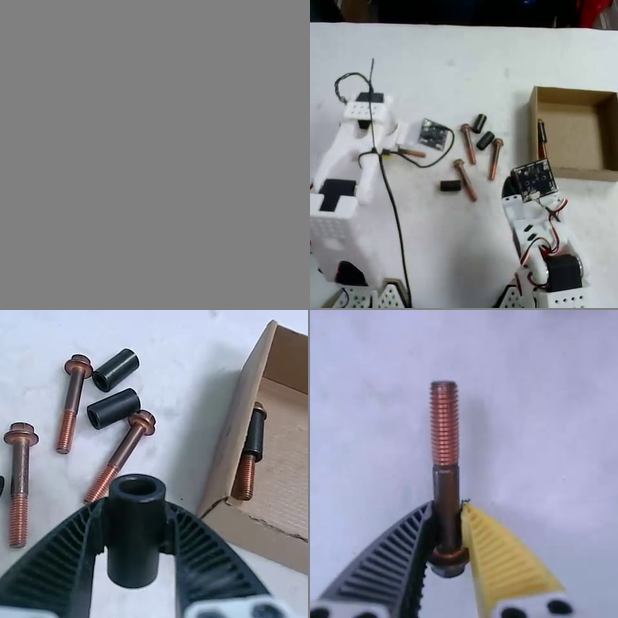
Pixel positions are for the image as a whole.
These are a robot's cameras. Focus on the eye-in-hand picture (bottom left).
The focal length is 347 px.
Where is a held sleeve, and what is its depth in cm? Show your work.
Location: (131, 538)
Edges: (134, 588), (137, 474)
Apparent span = √((137 - 134)² + (588 - 474)²) = 114 px
Real span ≈ 4.3 cm
Depth = focal length · real span / apparent span = 347 · 4.3 / 114 = 13.1 cm
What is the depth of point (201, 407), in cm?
27.3
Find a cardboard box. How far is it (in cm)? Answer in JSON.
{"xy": [237, 437], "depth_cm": 20.7}
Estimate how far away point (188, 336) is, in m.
0.31
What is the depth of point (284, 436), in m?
0.27
